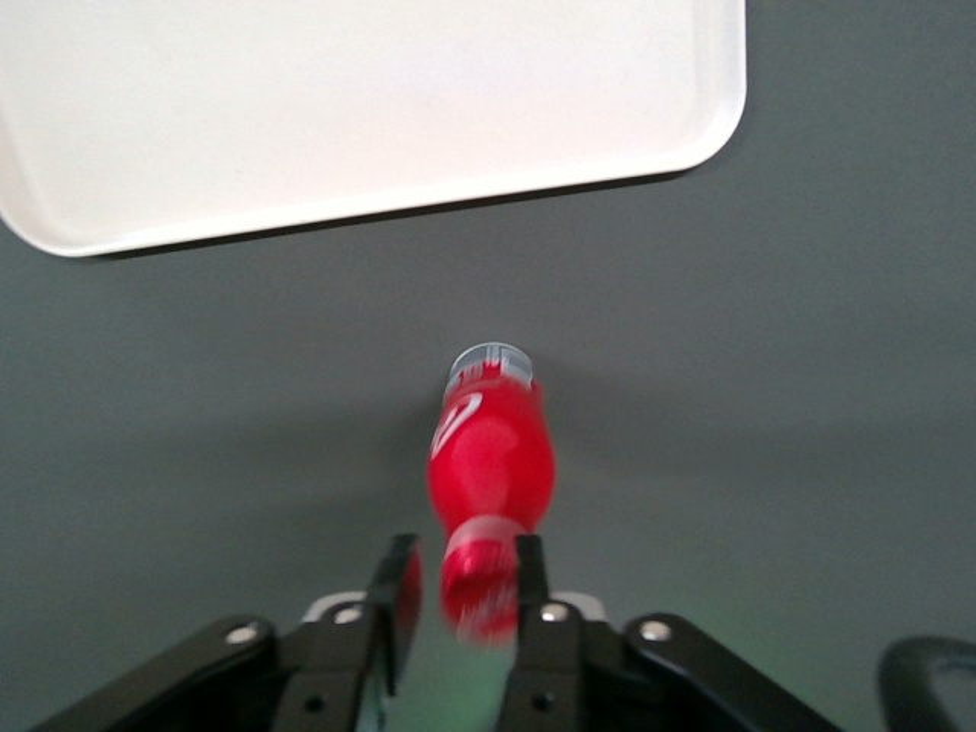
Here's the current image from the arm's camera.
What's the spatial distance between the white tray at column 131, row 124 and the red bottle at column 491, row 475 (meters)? I'd say 0.257 meters.
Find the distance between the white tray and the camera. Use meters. Maybe 0.293 meters.
